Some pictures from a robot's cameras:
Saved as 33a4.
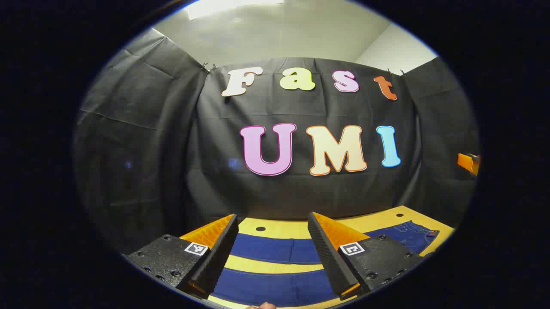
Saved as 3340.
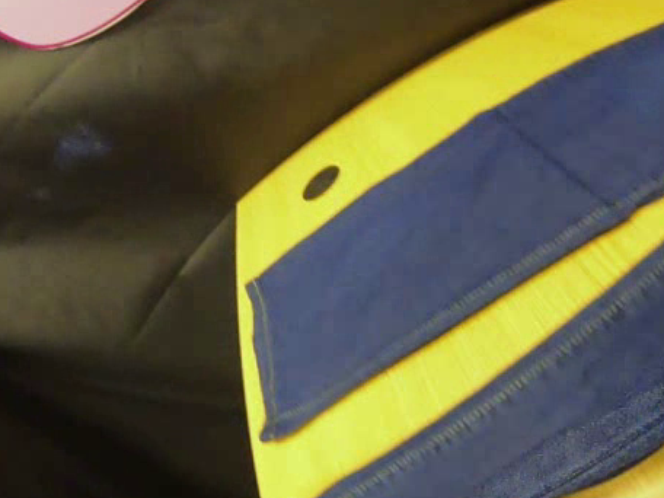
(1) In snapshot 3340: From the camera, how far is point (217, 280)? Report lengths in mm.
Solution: 690 millimeters
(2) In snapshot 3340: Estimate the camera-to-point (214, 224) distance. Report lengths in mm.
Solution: 639 millimeters
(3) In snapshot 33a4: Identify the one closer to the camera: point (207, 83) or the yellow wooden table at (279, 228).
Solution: the yellow wooden table at (279, 228)
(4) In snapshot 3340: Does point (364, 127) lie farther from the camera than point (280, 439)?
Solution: yes
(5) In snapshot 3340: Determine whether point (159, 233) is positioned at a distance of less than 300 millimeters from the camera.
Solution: no
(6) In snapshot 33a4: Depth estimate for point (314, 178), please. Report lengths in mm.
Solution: 636 millimeters
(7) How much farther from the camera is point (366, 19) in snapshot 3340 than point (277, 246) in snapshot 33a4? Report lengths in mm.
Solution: 65 millimeters
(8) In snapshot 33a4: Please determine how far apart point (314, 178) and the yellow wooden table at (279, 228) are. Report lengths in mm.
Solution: 321 millimeters
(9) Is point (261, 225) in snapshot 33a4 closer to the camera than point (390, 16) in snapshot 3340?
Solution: no
